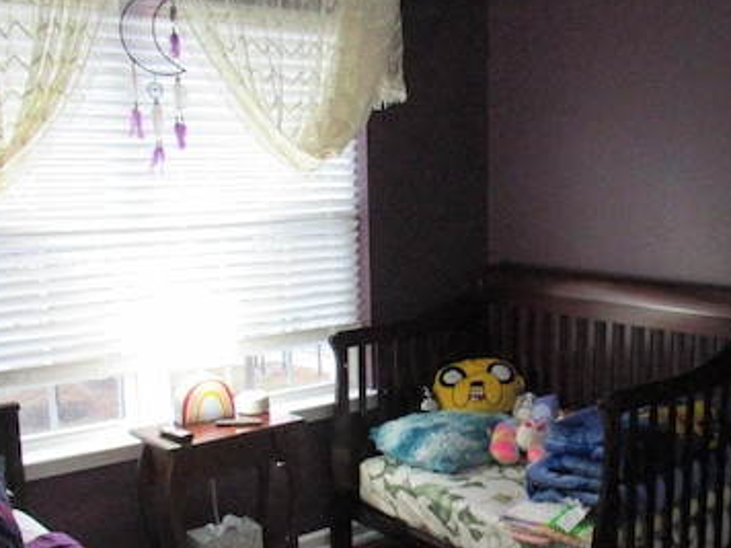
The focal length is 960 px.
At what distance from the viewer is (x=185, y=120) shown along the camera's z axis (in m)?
3.30

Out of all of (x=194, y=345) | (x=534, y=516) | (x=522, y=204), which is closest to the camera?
(x=534, y=516)

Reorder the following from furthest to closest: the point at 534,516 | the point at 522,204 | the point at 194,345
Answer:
the point at 522,204
the point at 194,345
the point at 534,516

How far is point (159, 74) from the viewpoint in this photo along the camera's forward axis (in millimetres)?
3228

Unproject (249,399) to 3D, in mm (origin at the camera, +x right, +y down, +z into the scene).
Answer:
(-388, 425, 3298)

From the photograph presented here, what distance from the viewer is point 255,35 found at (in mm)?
3357

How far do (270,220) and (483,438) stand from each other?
1.09 m

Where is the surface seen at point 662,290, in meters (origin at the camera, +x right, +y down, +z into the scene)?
(1.03, 0.06, 3.26)

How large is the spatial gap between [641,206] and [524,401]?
83 centimetres

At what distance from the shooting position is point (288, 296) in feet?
11.8

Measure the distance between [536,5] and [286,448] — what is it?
1.96 m

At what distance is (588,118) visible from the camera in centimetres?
362

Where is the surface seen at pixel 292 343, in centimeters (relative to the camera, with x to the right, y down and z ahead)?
(-27, 26, 360)

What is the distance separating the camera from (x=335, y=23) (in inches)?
138

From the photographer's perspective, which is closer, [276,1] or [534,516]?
[534,516]

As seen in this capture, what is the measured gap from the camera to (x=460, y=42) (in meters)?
3.94

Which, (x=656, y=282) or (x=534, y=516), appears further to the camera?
(x=656, y=282)

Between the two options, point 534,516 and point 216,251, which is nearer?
point 534,516

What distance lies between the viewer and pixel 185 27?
327 cm

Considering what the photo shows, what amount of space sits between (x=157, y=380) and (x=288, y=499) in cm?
61

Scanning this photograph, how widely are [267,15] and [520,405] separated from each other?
5.33 feet

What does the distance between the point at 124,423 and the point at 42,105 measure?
1.08 meters

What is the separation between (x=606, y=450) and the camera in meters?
2.49
